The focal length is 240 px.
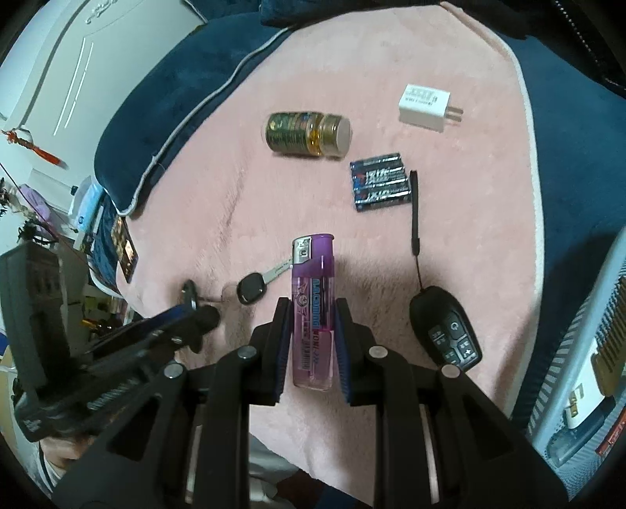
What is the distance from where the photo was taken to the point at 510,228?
0.433ft

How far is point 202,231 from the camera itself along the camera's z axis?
267 millimetres

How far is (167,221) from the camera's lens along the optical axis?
310mm

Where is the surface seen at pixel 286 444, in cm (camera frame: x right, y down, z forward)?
(-2.0, 17.5, 16.3)

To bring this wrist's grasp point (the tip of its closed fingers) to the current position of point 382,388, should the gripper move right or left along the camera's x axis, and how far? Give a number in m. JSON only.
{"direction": "right", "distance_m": 0.021}

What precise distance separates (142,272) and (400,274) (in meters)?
0.37

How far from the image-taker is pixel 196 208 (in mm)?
285

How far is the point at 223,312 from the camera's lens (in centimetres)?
22.4

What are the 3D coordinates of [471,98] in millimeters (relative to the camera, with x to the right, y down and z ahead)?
(169, -157, 171)

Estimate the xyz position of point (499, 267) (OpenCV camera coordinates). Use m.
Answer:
(0.134, 0.012, 0.131)

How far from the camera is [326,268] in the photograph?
11.3cm

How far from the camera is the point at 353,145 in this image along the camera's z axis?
21.8 cm

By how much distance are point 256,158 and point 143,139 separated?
0.919ft

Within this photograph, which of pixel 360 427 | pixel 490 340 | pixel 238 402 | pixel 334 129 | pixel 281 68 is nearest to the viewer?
pixel 238 402

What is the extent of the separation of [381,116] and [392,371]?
0.774 feet

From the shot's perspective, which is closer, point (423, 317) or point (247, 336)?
point (423, 317)

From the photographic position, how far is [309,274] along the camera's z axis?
0.372 feet

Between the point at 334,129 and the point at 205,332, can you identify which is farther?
the point at 334,129

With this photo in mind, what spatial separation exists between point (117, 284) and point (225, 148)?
0.37 m

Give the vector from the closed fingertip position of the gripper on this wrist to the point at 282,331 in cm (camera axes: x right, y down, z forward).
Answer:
(-1.2, -0.5, -4.0)

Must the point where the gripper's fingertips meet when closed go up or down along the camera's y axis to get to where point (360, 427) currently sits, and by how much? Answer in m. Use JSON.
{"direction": "down", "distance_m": 0.096}

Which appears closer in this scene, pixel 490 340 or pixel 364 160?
pixel 490 340

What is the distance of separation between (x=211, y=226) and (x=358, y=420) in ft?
0.81

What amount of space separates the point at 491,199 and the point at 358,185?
112 millimetres

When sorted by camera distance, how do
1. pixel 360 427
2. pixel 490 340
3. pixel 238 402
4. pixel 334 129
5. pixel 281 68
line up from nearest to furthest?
pixel 238 402
pixel 490 340
pixel 360 427
pixel 334 129
pixel 281 68

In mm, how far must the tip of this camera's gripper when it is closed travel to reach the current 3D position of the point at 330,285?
27

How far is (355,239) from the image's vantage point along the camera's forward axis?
0.19 metres
